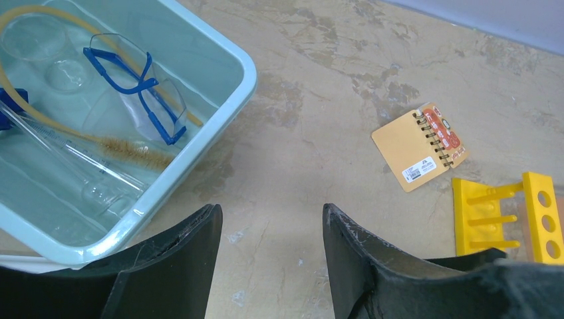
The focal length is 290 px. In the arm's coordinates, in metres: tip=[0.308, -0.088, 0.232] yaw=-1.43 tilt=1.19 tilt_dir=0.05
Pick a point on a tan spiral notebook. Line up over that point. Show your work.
Tan spiral notebook: pixel (418, 141)
Going straight down, the gripper lands at: (235, 241)
Gap right in the picture ≈ 0.261 m
Gap up in the picture ≈ 0.150 m
Picture right, in the arm's axes = (cos(yaw), sin(yaw)) = (cos(-1.43), sin(-1.43)) = (0.140, -0.990)
Picture up, in the arm's axes = (-sin(yaw), cos(yaw)) = (0.990, 0.140)
Move = gap right · picture right + gap up · picture up = 0.261 · (0.140, -0.990) + 0.150 · (0.990, 0.140) = (0.185, -0.237) m
Target = tip + move = (0.308, -0.088) + (0.185, -0.237) = (0.493, -0.325) m
Length of the move = √(0.185² + (-0.237)²) = 0.301 m
Lined up before moving (within 0.02 m)? 0.301 ≥ 0.02, so no
